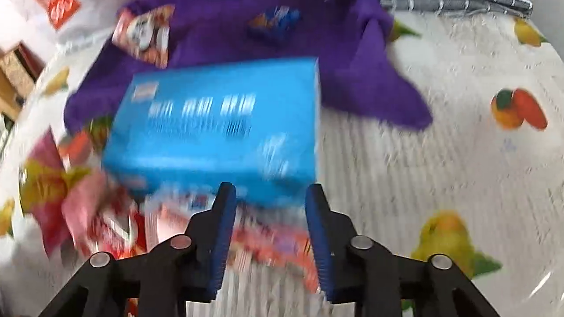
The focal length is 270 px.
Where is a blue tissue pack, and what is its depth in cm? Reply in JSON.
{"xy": [197, 129], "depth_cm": 16.2}
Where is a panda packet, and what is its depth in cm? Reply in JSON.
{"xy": [141, 36], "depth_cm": 28.5}
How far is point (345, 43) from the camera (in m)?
0.256
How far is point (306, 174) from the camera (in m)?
0.140
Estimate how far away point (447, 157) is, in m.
0.177
